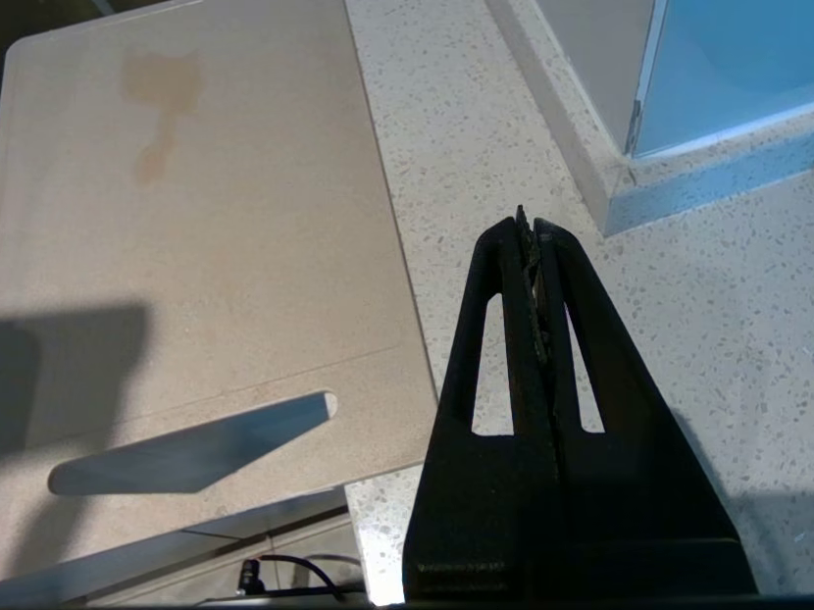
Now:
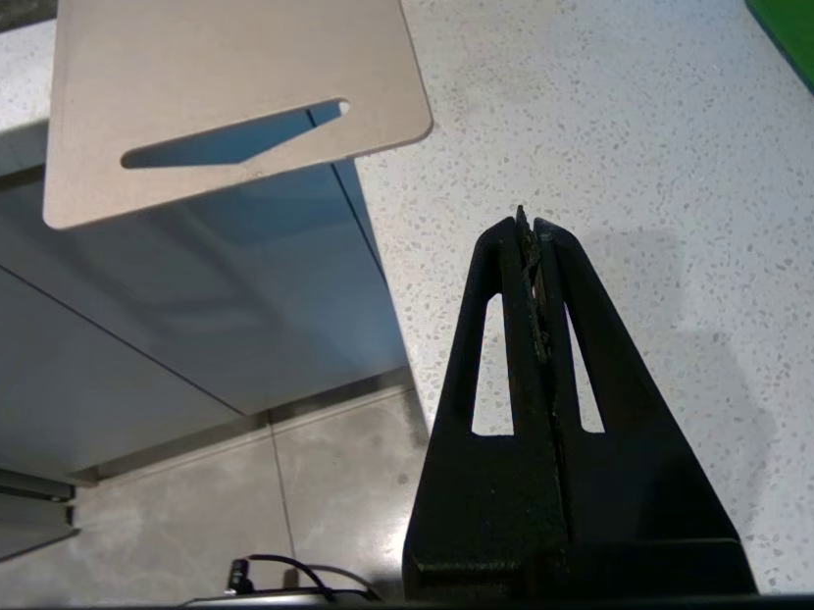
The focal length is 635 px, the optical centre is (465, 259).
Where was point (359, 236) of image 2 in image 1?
hidden
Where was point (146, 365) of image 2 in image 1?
hidden
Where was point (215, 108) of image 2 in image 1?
[169, 395]
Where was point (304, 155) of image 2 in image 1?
[280, 479]
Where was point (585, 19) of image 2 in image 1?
[634, 268]
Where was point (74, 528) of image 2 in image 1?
out of view
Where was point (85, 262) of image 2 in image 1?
hidden
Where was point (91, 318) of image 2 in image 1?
hidden
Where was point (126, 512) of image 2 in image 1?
out of view
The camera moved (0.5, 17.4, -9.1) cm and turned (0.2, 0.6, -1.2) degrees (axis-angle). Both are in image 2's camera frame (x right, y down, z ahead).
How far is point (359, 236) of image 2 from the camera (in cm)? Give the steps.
Same point in image 1: hidden, so can't triangulate
Depth ≈ 68.0 cm
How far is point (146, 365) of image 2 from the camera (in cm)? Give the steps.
Same point in image 1: hidden, so can't triangulate
Depth ≈ 80.8 cm
